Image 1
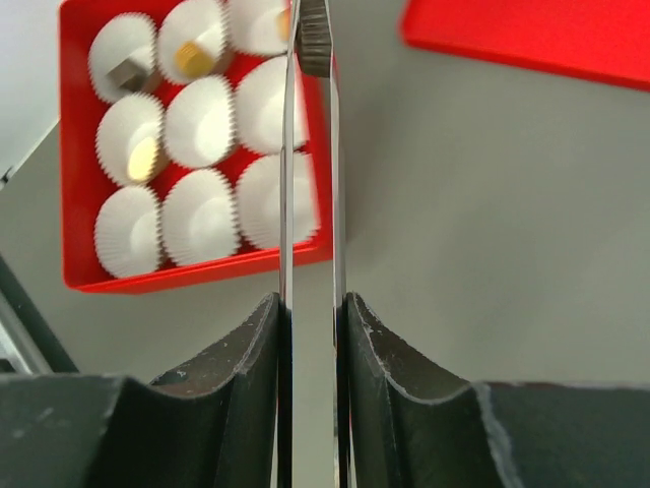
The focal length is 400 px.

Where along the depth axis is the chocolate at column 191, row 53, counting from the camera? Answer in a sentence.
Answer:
The chocolate at column 191, row 53 sits about 0.328 metres away.
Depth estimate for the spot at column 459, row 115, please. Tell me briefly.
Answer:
Somewhere near 0.293 metres.
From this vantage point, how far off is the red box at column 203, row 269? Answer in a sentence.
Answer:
I'd say 0.268 metres.
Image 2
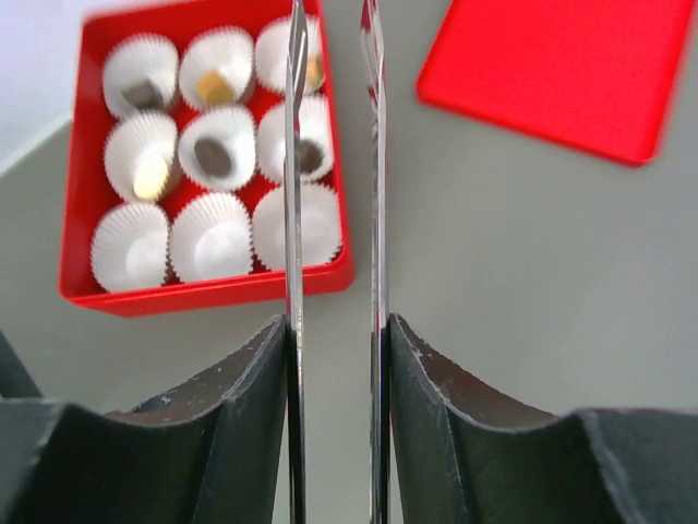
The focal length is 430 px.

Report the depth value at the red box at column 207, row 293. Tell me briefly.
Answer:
Approximately 0.293 metres.
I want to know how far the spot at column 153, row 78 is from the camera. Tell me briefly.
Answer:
Depth: 0.390 metres.
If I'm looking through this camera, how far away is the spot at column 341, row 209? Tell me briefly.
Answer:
0.290 metres from the camera.
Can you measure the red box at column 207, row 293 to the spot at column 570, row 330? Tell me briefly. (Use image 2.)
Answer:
0.260 metres or so.
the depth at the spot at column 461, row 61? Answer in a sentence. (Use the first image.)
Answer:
The camera is 0.299 metres from the spot at column 461, row 61.
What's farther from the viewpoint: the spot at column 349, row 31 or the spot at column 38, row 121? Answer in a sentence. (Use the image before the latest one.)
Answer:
The spot at column 38, row 121, it's more distant.
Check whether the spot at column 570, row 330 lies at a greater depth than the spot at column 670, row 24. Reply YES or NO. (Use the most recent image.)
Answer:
NO
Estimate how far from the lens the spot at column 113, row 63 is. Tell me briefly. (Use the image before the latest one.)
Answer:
Depth: 0.360 metres.
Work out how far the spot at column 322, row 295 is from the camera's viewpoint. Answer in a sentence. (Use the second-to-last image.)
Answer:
I'd say 0.300 metres.
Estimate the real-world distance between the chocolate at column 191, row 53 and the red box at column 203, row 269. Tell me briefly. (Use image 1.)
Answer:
Close to 0.188 metres.
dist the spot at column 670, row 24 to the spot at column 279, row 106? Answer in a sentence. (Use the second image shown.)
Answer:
My estimate is 0.346 metres.
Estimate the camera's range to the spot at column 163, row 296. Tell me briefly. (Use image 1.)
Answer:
Looks like 0.336 metres.
